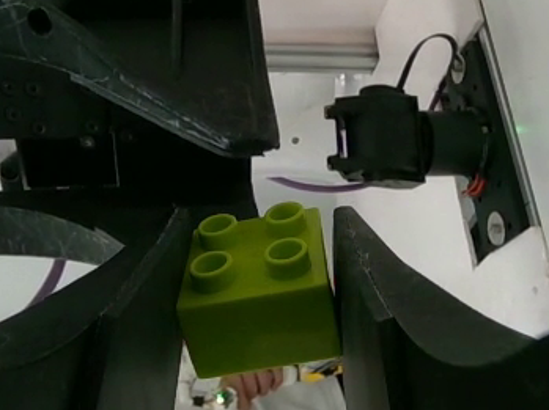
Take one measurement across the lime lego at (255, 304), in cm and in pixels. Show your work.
Actual size ≈ 3.2 cm
Edges: (242, 220), (265, 367)
Size in the image = √((265 - 242)² + (367 - 220)²) = 149 px
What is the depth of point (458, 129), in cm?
55.9
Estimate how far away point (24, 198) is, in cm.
21.7
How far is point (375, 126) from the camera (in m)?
0.531
